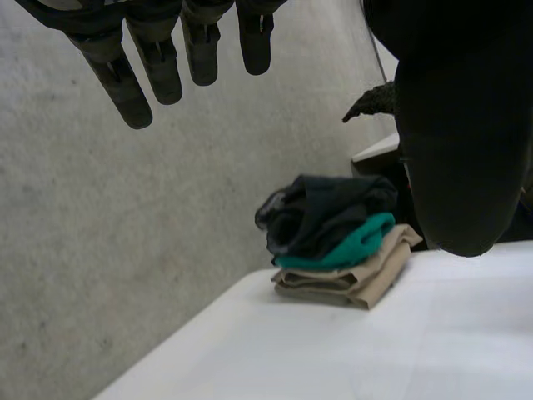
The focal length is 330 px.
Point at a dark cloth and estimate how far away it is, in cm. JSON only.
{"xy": [310, 216], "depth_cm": 55.6}
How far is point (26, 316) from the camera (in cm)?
55.0
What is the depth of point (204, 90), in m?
0.987
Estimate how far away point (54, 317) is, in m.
0.580
